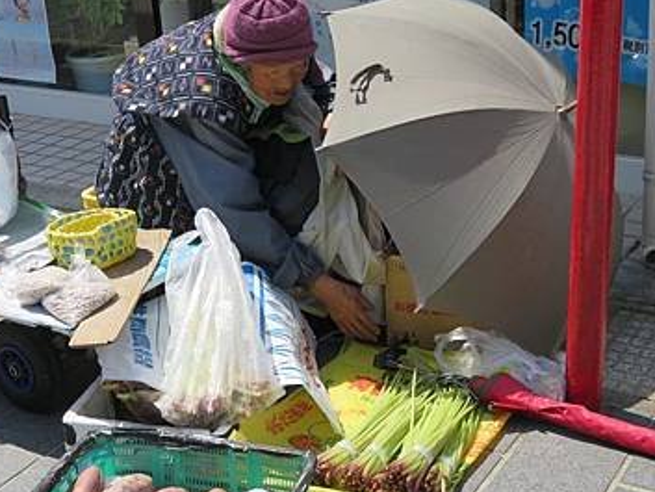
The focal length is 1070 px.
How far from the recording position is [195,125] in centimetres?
369

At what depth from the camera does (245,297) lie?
345 centimetres

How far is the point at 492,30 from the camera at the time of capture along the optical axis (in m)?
3.71

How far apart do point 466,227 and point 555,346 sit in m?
0.70

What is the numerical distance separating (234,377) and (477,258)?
0.85 m

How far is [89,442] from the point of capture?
10.6ft

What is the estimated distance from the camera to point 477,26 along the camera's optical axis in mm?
3694

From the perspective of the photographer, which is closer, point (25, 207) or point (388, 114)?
point (388, 114)

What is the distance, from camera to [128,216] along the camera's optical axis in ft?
12.3

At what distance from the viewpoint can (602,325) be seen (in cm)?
345

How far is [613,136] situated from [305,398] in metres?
1.28

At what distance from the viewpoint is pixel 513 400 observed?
3533 mm

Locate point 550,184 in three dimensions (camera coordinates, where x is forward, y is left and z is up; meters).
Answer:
(3.45, -0.71, 0.20)

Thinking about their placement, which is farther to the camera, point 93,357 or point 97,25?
point 97,25

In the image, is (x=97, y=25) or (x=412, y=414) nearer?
(x=412, y=414)

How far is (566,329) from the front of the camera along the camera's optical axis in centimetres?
356

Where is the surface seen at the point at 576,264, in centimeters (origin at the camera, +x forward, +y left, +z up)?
(339, -78, -6)

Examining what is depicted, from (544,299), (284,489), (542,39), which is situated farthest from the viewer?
(542,39)

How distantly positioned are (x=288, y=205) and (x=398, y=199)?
690mm

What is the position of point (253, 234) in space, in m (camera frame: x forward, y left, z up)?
(3.73, 0.26, 0.04)

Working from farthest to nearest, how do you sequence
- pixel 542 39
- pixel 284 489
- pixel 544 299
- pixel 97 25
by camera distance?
pixel 97 25, pixel 542 39, pixel 544 299, pixel 284 489

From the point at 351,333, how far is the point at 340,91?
917mm

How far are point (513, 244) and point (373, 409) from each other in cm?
69
